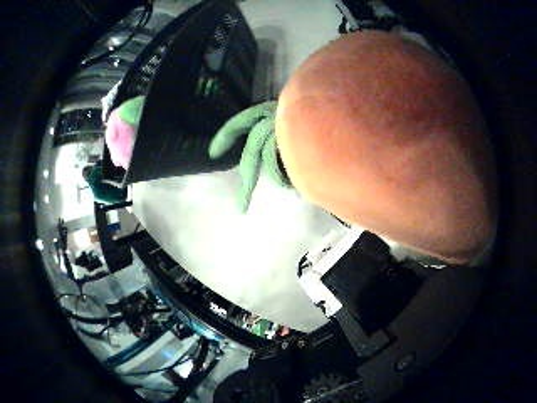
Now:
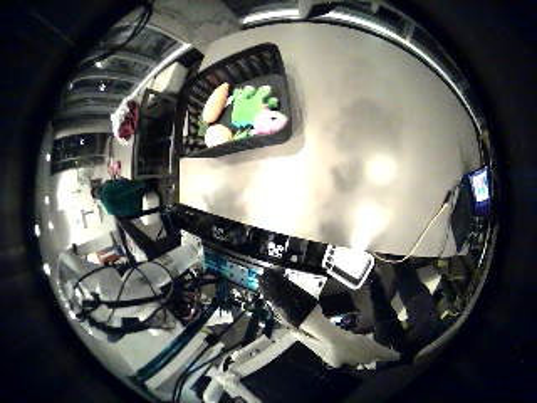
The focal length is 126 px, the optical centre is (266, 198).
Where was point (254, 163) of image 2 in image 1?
[186, 197]
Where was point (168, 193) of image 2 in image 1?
hidden
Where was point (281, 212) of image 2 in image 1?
[222, 278]
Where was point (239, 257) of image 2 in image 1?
[179, 302]
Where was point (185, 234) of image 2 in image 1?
[134, 254]
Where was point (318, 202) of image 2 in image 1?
[277, 287]
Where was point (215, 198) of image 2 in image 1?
[155, 227]
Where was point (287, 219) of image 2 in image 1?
[231, 289]
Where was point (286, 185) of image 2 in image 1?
[228, 248]
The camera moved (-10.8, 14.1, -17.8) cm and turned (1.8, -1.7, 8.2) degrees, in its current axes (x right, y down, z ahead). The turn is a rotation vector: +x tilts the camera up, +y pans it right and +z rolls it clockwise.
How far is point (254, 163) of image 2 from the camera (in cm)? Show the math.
Same point in image 1: (186, 197)
Lens distortion: too large to triangulate
Estimated depth ≈ 40.4 cm
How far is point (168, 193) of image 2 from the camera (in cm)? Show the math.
Same point in image 1: hidden, so can't triangulate
Estimated depth ≈ 163.7 cm
